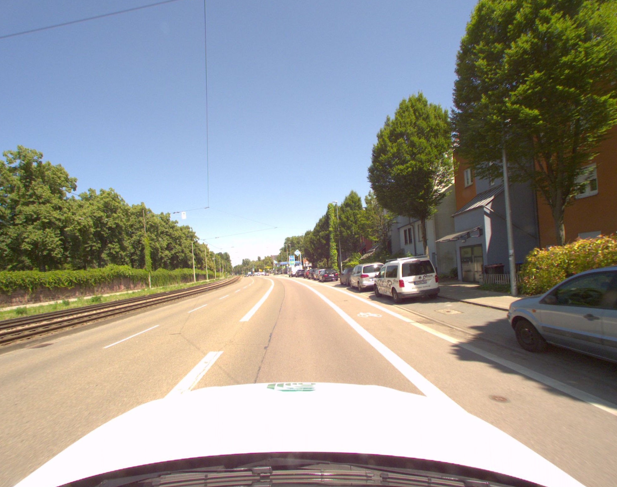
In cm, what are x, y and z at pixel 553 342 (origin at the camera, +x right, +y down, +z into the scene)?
(398, 161, 512)

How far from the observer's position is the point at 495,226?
16.0 m

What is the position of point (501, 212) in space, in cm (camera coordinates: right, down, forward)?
(952, -143, 1596)

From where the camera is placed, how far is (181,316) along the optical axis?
1171 cm

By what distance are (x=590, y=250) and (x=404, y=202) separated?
13.0 metres

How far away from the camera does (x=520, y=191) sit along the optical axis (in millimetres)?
16174

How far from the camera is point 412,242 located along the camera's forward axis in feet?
98.4

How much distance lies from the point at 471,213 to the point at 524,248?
9.78 feet

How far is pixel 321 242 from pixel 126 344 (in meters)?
44.1

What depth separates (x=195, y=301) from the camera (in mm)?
19212

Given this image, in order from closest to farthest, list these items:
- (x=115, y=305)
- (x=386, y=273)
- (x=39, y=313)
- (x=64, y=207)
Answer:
(x=386, y=273) < (x=39, y=313) < (x=115, y=305) < (x=64, y=207)

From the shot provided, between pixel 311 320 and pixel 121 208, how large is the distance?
145 ft

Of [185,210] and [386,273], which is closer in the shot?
[386,273]

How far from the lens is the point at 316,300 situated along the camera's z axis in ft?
47.2

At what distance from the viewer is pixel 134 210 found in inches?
2102

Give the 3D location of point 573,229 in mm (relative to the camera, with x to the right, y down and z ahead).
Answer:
(11509, -535, 14142)

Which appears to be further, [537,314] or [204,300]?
[204,300]

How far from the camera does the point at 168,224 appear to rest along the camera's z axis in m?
66.0

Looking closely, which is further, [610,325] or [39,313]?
[39,313]

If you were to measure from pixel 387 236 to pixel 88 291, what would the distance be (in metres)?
32.2

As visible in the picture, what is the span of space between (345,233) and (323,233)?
37.4 ft

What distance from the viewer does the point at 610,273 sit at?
4.28 m

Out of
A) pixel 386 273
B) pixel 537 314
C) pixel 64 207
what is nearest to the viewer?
pixel 537 314
